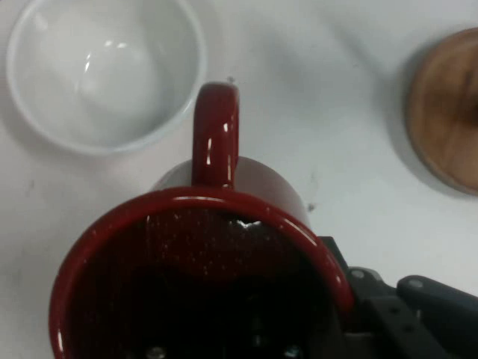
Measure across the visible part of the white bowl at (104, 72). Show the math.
Actual span ≈ 14.3 cm
Edge pixels: (6, 78), (203, 78)
Apparent span = 203 - 6 = 197 px
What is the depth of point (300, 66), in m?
0.40
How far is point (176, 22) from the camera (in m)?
0.36
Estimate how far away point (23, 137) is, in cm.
37.5
